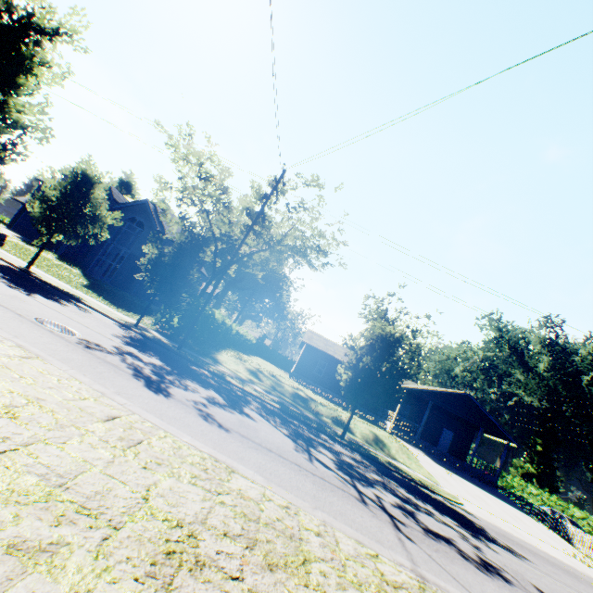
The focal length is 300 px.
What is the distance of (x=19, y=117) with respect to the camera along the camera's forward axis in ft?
21.0

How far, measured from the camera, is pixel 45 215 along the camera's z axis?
53.6ft

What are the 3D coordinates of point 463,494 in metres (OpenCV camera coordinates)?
(9.88, 11.69, 17.52)

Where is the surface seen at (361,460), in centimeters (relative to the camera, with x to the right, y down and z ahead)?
(270, 677, 1227)

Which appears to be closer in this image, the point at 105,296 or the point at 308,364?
the point at 105,296

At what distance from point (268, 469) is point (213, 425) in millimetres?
1689

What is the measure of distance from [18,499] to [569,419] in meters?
80.8

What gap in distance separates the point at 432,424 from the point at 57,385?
34758mm

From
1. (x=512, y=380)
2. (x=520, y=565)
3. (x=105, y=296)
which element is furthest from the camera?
(x=512, y=380)

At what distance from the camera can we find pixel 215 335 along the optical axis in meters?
26.9

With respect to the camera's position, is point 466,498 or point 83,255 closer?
point 466,498

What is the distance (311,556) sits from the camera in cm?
370

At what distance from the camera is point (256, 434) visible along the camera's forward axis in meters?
7.98

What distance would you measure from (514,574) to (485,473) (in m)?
23.1

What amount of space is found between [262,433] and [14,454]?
6.25 m

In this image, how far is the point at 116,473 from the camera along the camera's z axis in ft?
11.1

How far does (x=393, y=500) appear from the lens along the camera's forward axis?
8.45 metres

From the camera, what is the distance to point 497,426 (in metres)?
27.0

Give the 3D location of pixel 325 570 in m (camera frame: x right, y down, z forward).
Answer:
(0.35, 3.30, 3.57)

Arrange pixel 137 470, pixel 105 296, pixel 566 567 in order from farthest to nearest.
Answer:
pixel 105 296 > pixel 566 567 > pixel 137 470

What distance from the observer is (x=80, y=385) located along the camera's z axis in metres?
5.20

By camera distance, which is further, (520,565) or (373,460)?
(373,460)

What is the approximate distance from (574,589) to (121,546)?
13853 millimetres
